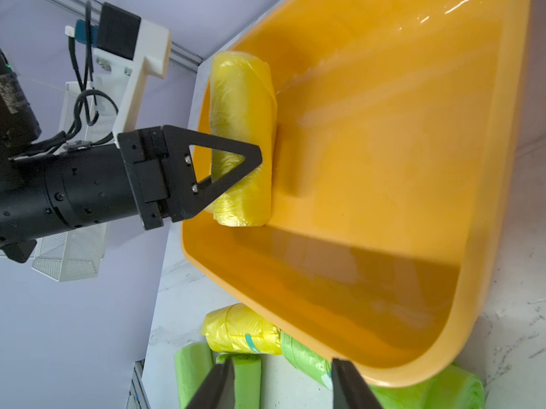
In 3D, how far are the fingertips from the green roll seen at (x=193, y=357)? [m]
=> Approximately 0.331 metres.
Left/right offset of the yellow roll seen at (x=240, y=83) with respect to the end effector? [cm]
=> Left by 3.8 centimetres.
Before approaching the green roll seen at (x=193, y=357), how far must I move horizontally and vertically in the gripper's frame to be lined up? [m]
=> Left by 0.118 metres, then down by 0.238 metres.
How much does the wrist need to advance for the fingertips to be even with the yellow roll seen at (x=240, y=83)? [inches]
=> Approximately 8.8 inches.
